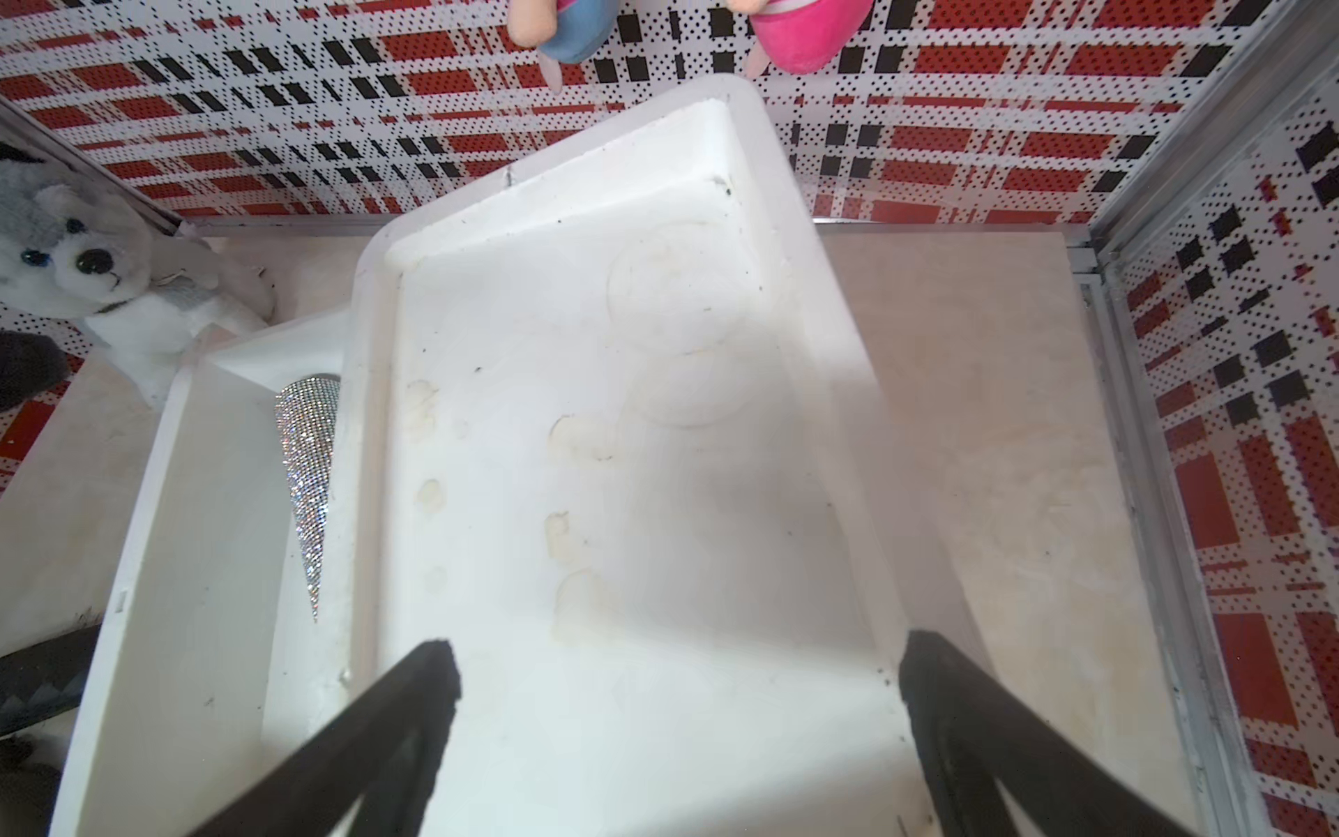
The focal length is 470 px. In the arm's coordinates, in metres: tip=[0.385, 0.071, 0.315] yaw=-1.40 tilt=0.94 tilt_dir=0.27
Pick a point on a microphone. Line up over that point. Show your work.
Microphone: at (307, 464)
Spot straight below the gripper: (700, 675)
Gap right in the image ≈ -0.226 m
Gap up in the image ≈ 0.096 m
Image right, in the arm's axes = (cos(yaw), sin(yaw)) = (cos(-1.40), sin(-1.40)) = (0.170, -0.985)
Image up, in the arm's axes = (-sin(yaw), cos(yaw)) = (0.985, 0.170)
Move = gap right · image right + gap up · image up = -0.226 · (0.170, -0.985) + 0.096 · (0.985, 0.170) = (0.056, 0.239) m
Goal = tip + move = (0.385, 0.071) + (0.056, 0.239) = (0.441, 0.310) m
Distance to move = √(0.056² + 0.239²) = 0.245 m
Lined up before moving (within 0.02 m)? 0.245 ≥ 0.02, so no
